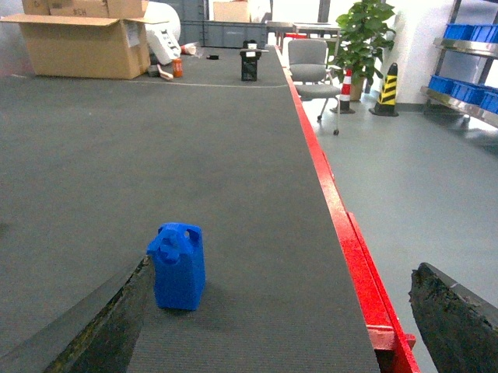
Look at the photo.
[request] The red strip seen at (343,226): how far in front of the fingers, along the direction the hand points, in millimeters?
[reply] 326 millimeters.
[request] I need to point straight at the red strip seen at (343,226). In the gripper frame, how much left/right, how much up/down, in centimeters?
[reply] Go 12.5 centimeters right and 22.3 centimeters down.
